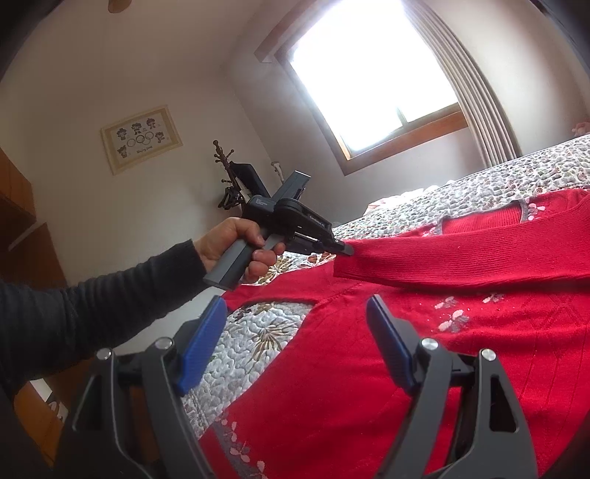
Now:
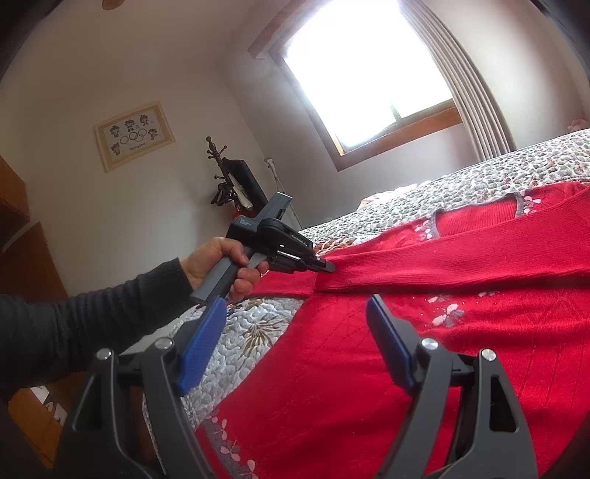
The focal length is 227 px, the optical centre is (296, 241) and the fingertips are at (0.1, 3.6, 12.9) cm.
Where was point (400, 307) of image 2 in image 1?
[407, 312]
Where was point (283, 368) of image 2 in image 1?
[292, 372]
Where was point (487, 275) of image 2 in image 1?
[491, 278]
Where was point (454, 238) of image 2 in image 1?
[460, 244]
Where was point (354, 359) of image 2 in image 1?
[363, 363]
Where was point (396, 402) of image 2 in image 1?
[402, 404]
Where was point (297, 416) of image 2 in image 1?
[306, 418]
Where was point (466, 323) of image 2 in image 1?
[471, 328]
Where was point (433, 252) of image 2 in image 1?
[440, 257]
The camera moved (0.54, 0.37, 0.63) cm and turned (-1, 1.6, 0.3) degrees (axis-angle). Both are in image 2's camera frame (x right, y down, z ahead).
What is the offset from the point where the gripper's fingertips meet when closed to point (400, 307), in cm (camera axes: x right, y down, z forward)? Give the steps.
In image 1: (407, 312)
Lens distortion: too large to triangulate
Depth ≈ 22.3 cm
Right of the camera ≈ 11.4 cm
Down from the camera ≈ 7.2 cm
Offset = (right, down, depth) - fingertips = (11.4, 7.2, 22.3) - (0.1, 3.6, 12.9) = (11.3, 3.6, 9.4) cm
Between the fingers? no
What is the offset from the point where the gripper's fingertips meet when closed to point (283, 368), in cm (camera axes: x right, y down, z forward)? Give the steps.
In image 1: (292, 372)
Lens distortion: too large to triangulate
Depth ≈ 23.8 cm
Right of the camera ≈ -1.7 cm
Down from the camera ≈ 15.1 cm
Offset = (right, down, depth) - fingertips = (-1.7, 15.1, 23.8) - (0.1, 3.6, 12.9) = (-1.8, 11.5, 10.9) cm
Between the fingers? no
